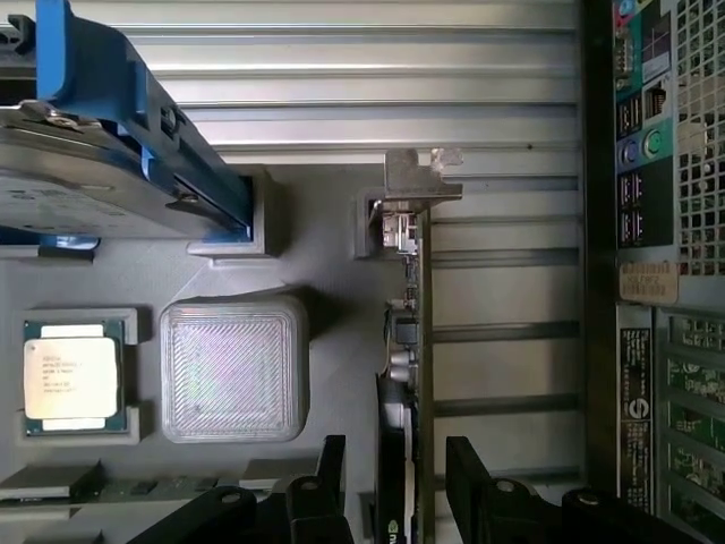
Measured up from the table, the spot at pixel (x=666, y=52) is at 0.06 m.
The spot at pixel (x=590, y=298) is 0.02 m above the table.
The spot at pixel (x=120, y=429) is 0.02 m above the table.
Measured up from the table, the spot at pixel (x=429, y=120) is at 0.00 m.
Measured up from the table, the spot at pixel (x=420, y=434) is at 0.08 m.
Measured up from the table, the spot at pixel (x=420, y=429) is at 0.08 m.
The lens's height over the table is 0.24 m.
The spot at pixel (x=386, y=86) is 0.00 m above the table.
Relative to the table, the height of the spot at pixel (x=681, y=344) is 0.03 m.
